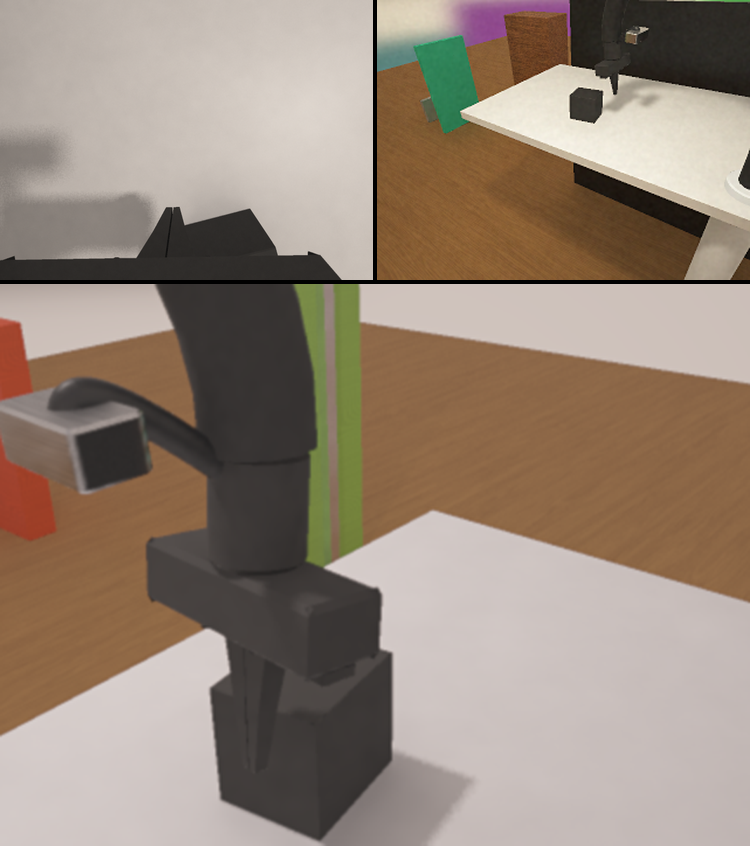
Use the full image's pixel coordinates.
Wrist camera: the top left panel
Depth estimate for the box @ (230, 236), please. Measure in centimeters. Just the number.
18.7
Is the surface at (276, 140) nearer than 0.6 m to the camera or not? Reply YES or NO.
YES
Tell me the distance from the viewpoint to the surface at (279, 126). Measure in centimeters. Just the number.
22.9
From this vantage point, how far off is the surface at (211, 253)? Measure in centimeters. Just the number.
17.0
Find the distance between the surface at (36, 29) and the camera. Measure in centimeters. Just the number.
23.6
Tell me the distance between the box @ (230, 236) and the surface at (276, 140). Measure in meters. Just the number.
0.102
